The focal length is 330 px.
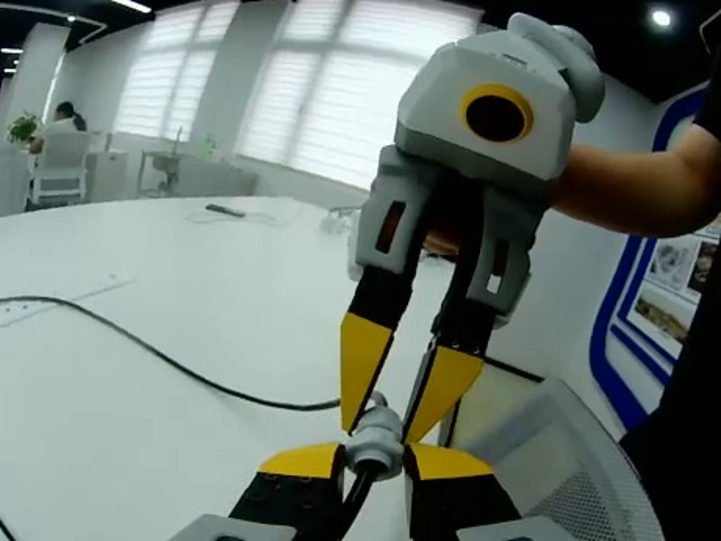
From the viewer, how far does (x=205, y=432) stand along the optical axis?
28.5cm

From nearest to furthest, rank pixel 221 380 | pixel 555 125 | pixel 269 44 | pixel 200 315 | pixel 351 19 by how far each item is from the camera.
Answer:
pixel 555 125 < pixel 221 380 < pixel 200 315 < pixel 351 19 < pixel 269 44

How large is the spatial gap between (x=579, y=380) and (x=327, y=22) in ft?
11.658

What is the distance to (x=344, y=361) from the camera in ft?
0.448

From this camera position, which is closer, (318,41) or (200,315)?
(200,315)

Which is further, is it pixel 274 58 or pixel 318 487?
pixel 274 58

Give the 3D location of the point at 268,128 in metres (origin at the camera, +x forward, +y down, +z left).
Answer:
(2.704, -1.278, 0.828)

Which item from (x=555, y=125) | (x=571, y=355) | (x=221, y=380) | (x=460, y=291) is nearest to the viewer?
(x=555, y=125)

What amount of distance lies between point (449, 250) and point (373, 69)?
106.67 inches

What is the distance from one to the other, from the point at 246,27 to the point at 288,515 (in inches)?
149.78

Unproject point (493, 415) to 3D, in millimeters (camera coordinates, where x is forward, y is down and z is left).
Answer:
(1780, 881, -818)

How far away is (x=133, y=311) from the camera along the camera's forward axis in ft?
1.409

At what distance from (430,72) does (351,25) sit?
3.032 metres

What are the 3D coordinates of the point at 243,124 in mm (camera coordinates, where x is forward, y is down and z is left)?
(2766, -1387, 1102)

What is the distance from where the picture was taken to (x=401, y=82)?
231.1cm

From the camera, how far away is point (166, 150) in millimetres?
3096

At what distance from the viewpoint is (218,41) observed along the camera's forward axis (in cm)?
270.7

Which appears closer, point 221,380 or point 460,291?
point 460,291

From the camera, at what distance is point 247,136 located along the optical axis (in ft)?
9.120

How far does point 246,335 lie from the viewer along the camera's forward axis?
0.488 meters

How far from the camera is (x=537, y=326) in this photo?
223.8 cm

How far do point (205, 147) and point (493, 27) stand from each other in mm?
2841

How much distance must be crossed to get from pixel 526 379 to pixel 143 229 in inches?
107.74
